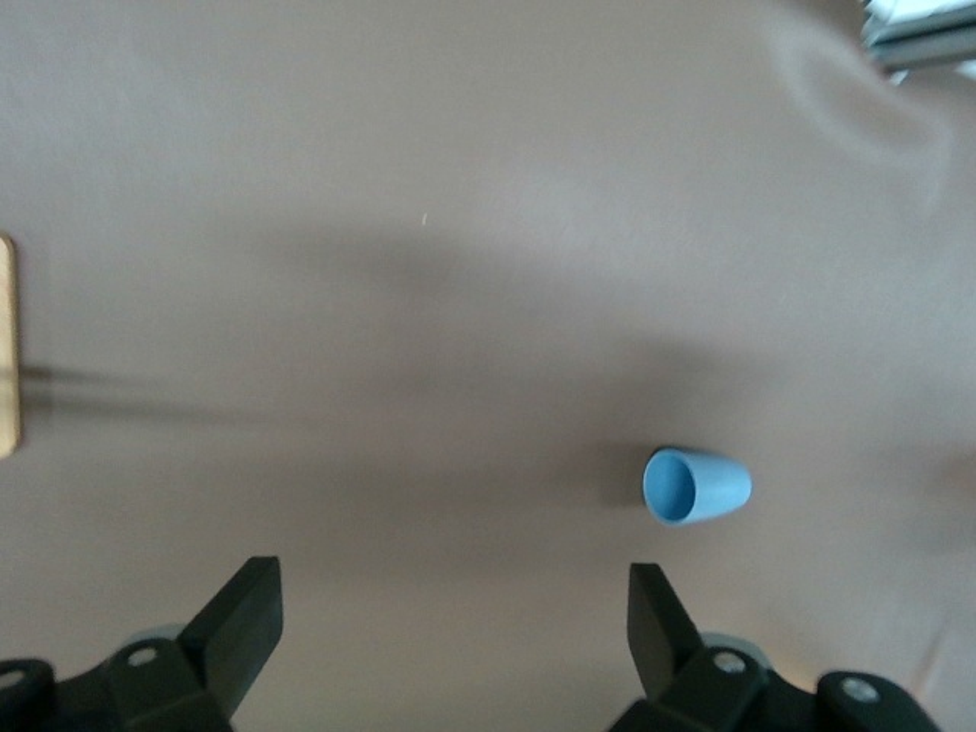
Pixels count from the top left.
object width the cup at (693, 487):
2.8 inches
